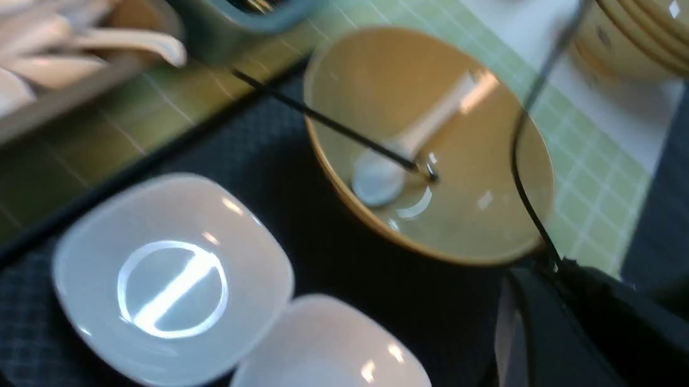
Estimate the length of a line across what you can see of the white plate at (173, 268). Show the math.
True size ~ 12.6 cm
Edges: (98, 206), (244, 355)
Size in the image = sqrt((244 - 98)**2 + (355 - 206)**2) = 209 px
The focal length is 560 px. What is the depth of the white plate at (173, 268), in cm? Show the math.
Depth = focal length * true size / size in the image = 560 * 12.6 / 209 = 33.8 cm
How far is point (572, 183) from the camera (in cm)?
62.3
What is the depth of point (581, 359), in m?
0.09
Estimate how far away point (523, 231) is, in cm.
43.3
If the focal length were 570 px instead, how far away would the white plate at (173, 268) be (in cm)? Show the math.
Depth = focal length * true size / size in the image = 570 * 12.6 / 209 = 34.4 cm
